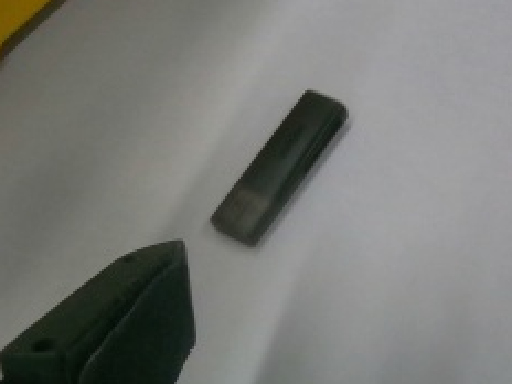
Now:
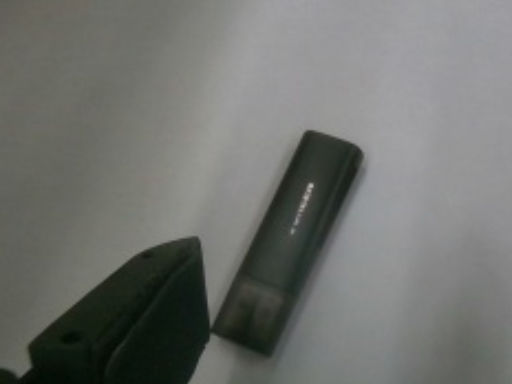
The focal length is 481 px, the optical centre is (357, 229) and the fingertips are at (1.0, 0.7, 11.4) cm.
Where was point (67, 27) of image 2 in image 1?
[133, 8]
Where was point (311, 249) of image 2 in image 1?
[296, 173]
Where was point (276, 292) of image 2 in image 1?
[265, 197]
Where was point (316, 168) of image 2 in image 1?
[309, 116]
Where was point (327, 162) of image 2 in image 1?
[318, 113]
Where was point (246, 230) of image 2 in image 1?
[247, 158]
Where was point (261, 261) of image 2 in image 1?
[256, 175]
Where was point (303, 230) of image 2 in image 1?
[292, 158]
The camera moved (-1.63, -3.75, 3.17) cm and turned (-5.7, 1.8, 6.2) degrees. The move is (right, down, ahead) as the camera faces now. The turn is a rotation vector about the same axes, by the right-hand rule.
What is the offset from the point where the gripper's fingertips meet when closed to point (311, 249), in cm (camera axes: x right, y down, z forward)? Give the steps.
Match in image 1: (296, 173)
Lens distortion: small
Without the rotation = (296, 173) rotated by (5.7, -1.8, -6.2) degrees = (271, 131)
Parallax in y = 131 - 249 = -118 px
Pixels from centre = 131 - 229 = -98 px
Depth = (focal length * move down - pixels from centre * move ahead) / parallax = (481 * (-3.75) - (-98) * 3.17) / (-118) = (-1803.75 - (-310.66)) / (-118) = -1493.09 / (-118) = 12.7 cm
Right of the camera = (x - centre x) * depth / focal length = (311 - 357) * 12.7 / 481 = -1.2 cm
Down from the camera = (y - centre y) * depth / focal length = (249 - 229) * 12.7 / 481 = 0.5 cm
Offset = (right, down, depth) - fingertips = (-1.2, 0.5, 12.7) - (1.0, 0.7, 11.4) = (-2.2, -0.2, 1.3) cm
Between the fingers? maybe
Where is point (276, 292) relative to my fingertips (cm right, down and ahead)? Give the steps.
Match in image 1: (265, 197)
Lens distortion: small
Without the rotation = (265, 197) rotated by (5.7, -1.8, -6.2) degrees = (243, 159)
Parallax in y = 159 - 292 = -133 px
Pixels from centre = 159 - 229 = -70 px
Depth = (focal length * move down - pixels from centre * move ahead) / parallax = (481 * (-3.75) - (-70) * 3.17) / (-133) = (-1803.75 - (-221.9)) / (-133) = -1581.85 / (-133) = 11.9 cm
Right of the camera = (x - centre x) * depth / focal length = (276 - 357) * 11.9 / 481 = -2.0 cm
Down from the camera = (y - centre y) * depth / focal length = (292 - 229) * 11.9 / 481 = 1.6 cm
Offset = (right, down, depth) - fingertips = (-2.0, 1.6, 11.9) - (1.0, 0.7, 11.4) = (-3.0, 0.9, 0.5) cm
Between the fingers? maybe
